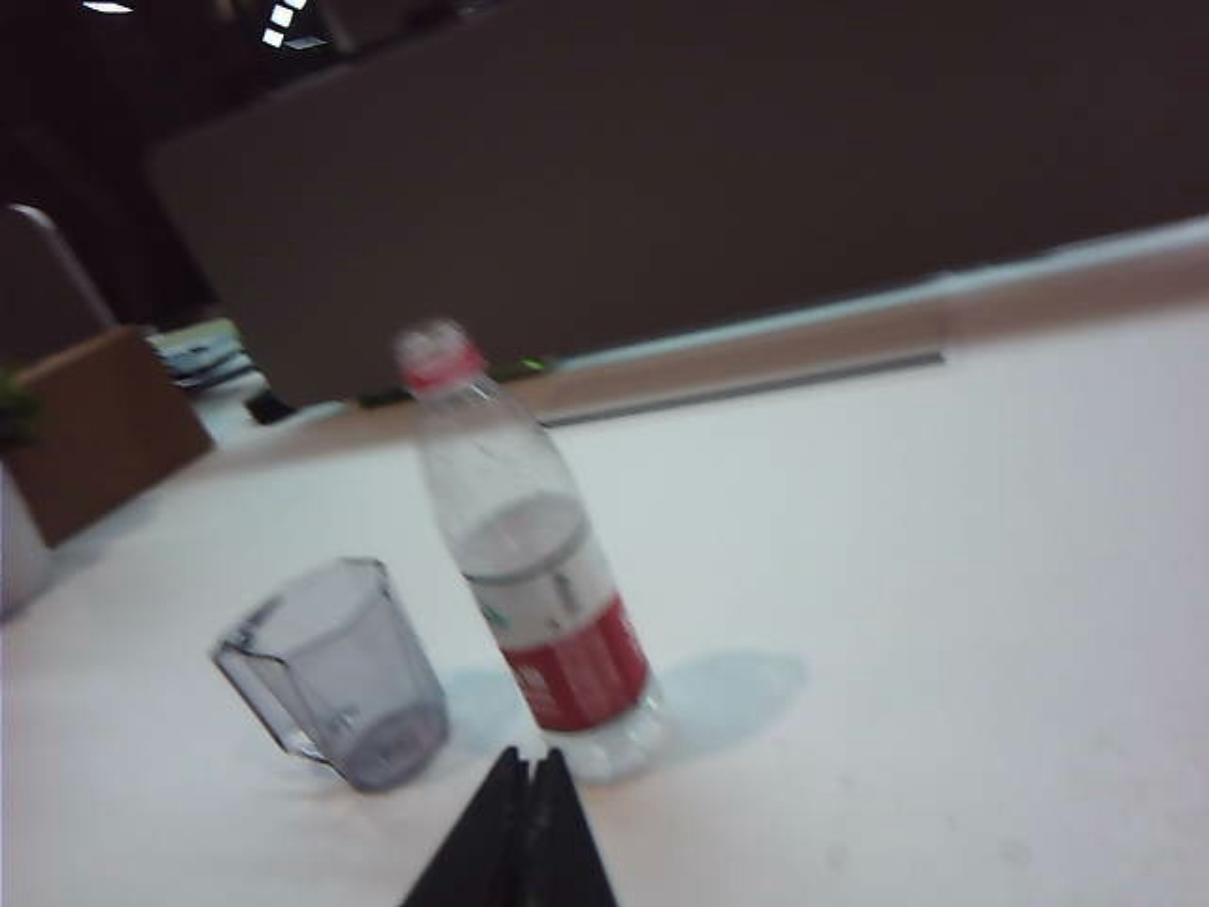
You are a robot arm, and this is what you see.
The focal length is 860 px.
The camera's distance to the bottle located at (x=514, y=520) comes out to 14 inches.
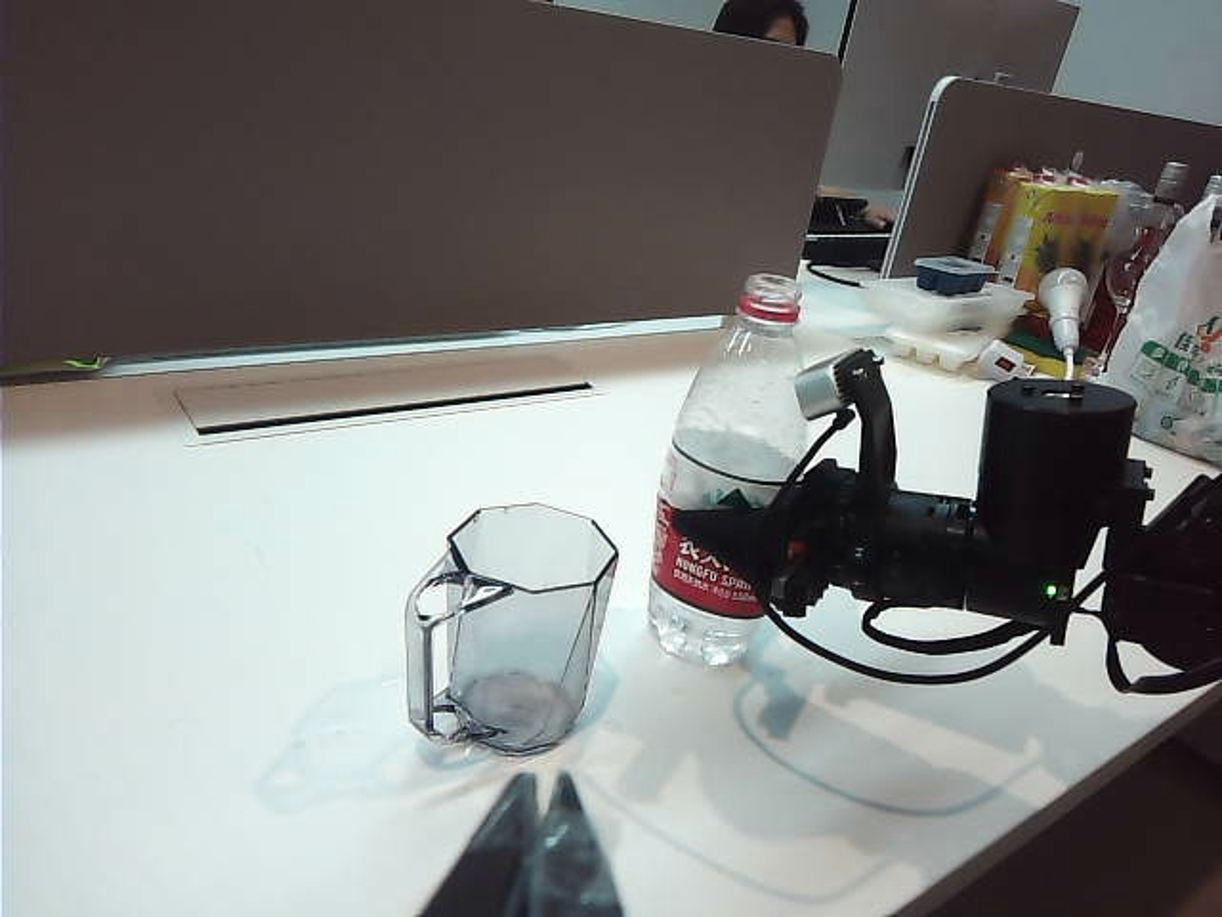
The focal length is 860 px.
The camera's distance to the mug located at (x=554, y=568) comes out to 18 inches.
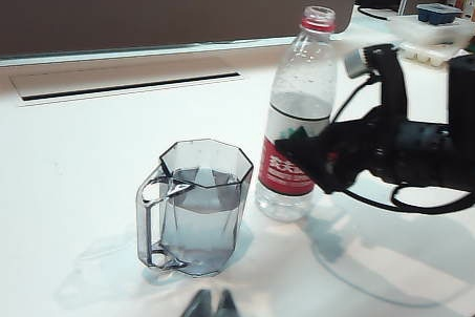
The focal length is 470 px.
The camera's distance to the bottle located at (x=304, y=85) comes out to 18 inches.
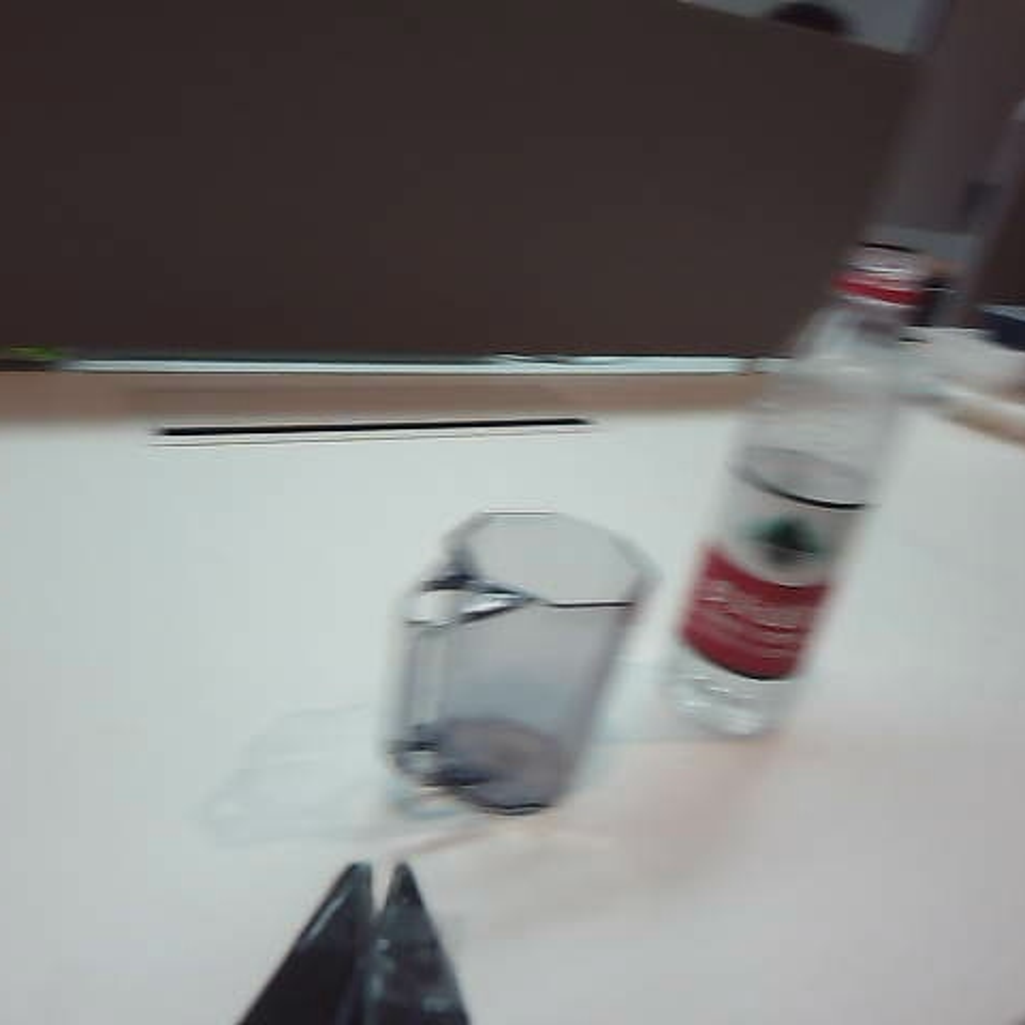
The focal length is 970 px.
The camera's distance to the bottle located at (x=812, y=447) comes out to 16 inches.
